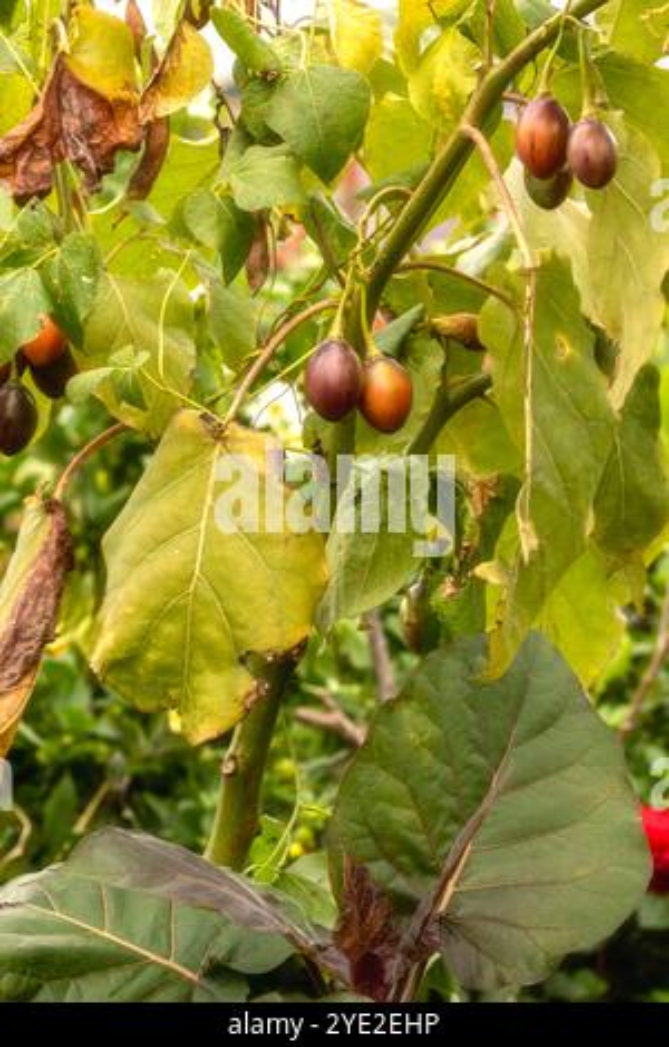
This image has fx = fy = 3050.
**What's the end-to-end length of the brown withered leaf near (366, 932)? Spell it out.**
Nine centimetres

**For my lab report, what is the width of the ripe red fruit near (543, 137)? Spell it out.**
Four centimetres

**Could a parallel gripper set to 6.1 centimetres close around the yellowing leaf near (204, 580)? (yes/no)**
No

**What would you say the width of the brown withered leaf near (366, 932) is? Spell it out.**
Four centimetres

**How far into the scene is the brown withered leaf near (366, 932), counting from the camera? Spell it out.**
Two hundred centimetres

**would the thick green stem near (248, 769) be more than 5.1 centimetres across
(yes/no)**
No

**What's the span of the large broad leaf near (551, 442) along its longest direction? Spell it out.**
Twenty-eight centimetres

